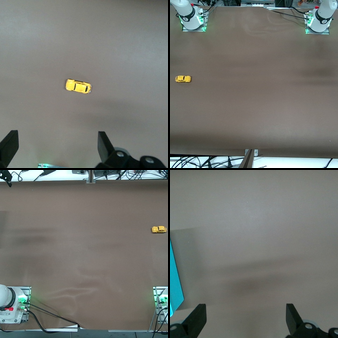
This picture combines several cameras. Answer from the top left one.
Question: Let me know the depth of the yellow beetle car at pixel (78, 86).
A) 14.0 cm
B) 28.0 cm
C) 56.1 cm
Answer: C

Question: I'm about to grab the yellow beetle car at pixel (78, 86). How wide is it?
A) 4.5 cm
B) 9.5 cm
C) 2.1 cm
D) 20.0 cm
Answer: A

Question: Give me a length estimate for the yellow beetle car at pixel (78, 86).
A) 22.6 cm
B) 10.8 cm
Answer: B

